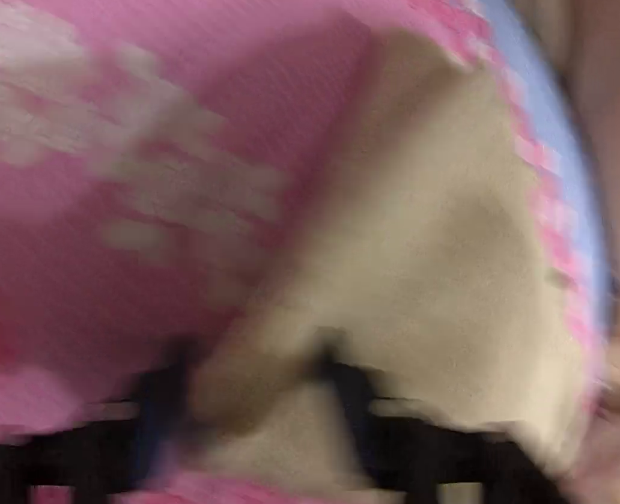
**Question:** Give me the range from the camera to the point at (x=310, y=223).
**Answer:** 14.7 cm

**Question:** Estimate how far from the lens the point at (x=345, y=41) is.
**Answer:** 16.6 cm

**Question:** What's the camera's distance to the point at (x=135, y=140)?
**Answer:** 10.7 cm

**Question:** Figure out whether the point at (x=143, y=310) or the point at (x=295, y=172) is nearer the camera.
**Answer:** the point at (x=143, y=310)

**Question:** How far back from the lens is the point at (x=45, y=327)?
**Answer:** 9.1 cm

